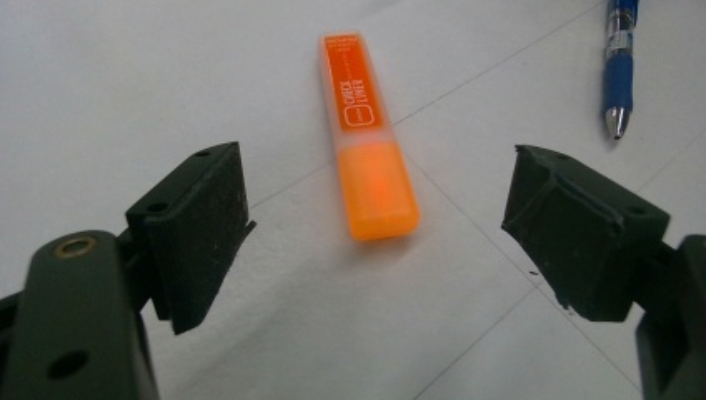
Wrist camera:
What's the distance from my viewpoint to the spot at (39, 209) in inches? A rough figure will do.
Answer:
The distance between the lens and the spot at (39, 209) is 6 inches.
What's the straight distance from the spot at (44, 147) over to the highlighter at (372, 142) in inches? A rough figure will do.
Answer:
The estimated distance from the highlighter at (372, 142) to the spot at (44, 147) is 6 inches.
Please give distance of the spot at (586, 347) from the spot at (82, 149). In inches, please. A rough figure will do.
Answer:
The distance separating the spot at (586, 347) and the spot at (82, 149) is roughly 9 inches.
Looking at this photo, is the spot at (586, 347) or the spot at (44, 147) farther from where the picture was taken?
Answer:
Of the spot at (586, 347) and the spot at (44, 147), the one with the larger depth is the spot at (44, 147).
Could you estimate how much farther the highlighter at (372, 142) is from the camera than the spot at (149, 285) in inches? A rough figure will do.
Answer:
The camera's distance to the highlighter at (372, 142) is greater than its distance to the spot at (149, 285) by 3 inches.
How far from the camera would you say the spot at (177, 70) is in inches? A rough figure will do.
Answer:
The distance between the lens and the spot at (177, 70) is 7 inches.
